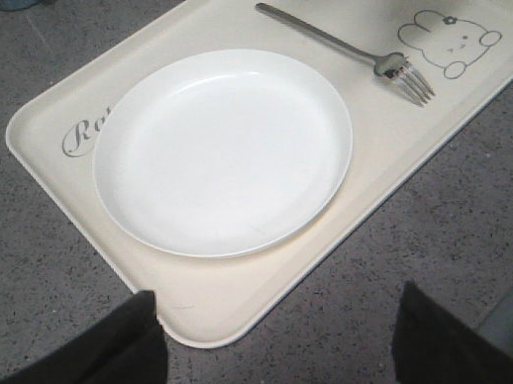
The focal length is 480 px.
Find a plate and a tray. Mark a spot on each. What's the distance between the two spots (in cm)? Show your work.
Plate: at (222, 153), depth ~ 36.4 cm
Tray: at (211, 299), depth ~ 30.6 cm
Offset across the image ~ 9.9 cm
Depth offset = 36.4 - 30.6 = 5.8 cm
Total distance = sqrt(offset across the image**2 + depth offset**2) = sqrt(9.9**2 + 5.8**2) = 11.5 cm
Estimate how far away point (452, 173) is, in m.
0.337
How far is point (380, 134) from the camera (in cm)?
36.1
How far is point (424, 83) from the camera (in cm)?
37.9
